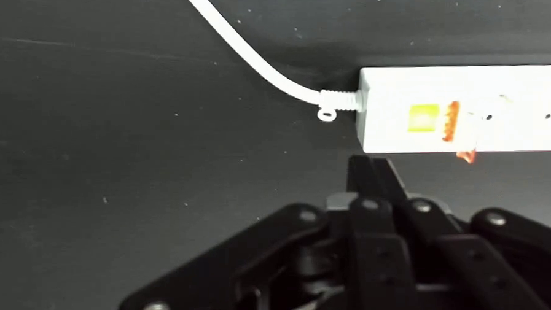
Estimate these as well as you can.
lens-to-dark table at column 78, row 221 distance:
39 cm
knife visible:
nope
distant one of point column 236, row 24, point column 177, row 140:
point column 177, row 140
adaptor (x, y):
column 521, row 104
